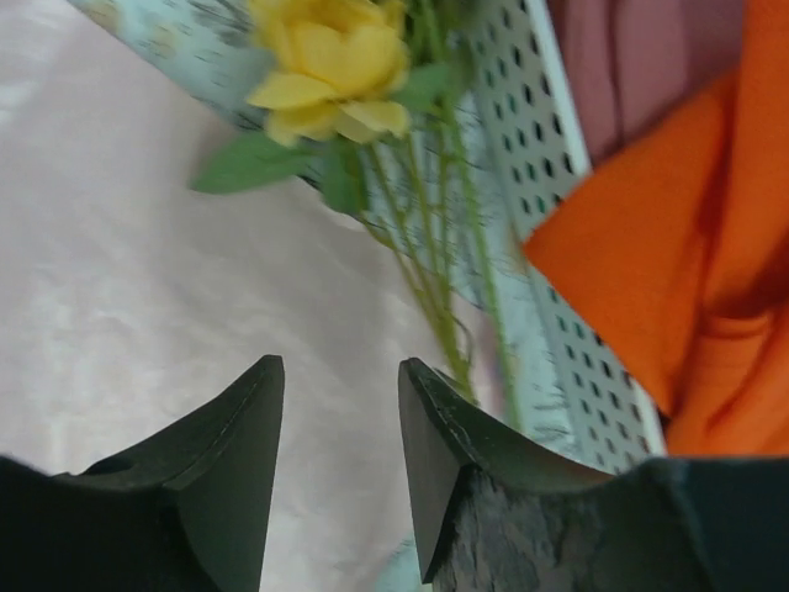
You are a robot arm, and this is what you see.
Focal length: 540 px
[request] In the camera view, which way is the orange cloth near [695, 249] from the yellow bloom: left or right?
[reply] right
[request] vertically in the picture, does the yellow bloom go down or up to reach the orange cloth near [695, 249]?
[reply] down
